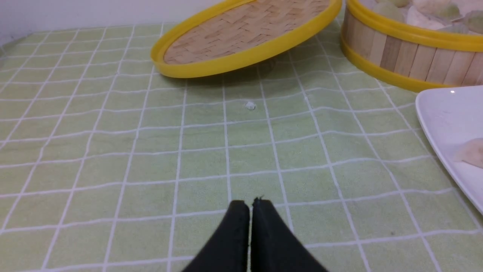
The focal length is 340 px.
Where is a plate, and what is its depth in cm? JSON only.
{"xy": [448, 106], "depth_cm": 35.4}
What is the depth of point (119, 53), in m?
0.507
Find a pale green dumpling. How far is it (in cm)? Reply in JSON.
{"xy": [385, 10], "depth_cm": 43.0}
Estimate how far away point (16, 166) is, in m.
0.339
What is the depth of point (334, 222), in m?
0.272
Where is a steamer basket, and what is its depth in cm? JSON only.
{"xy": [420, 59], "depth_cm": 37.5}
